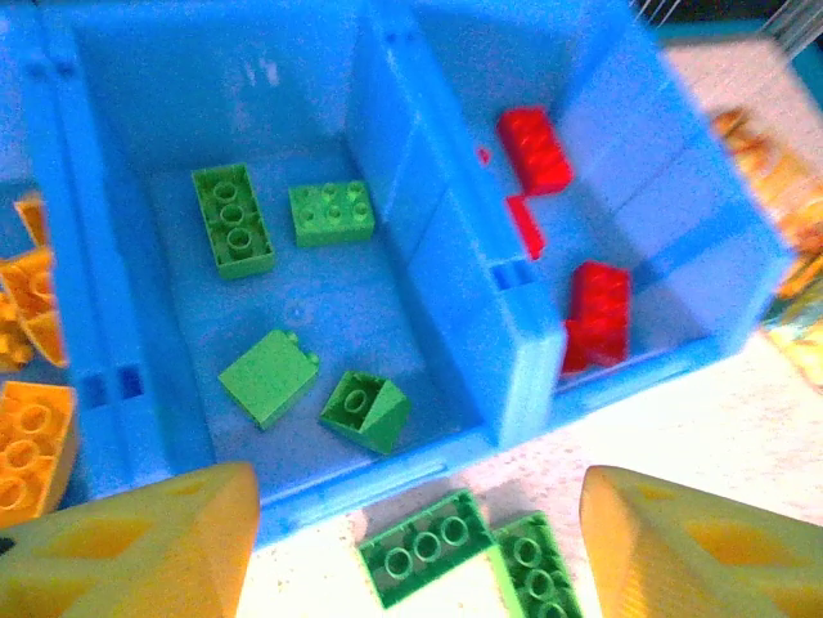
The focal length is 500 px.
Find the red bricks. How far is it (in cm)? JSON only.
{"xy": [597, 313], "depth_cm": 31.9}
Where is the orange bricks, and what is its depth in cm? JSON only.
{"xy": [27, 444], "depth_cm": 22.4}
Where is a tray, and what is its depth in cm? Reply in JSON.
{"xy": [457, 295], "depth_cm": 24.0}
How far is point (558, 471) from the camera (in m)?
0.30
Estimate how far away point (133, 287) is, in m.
0.18
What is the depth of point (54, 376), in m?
0.25
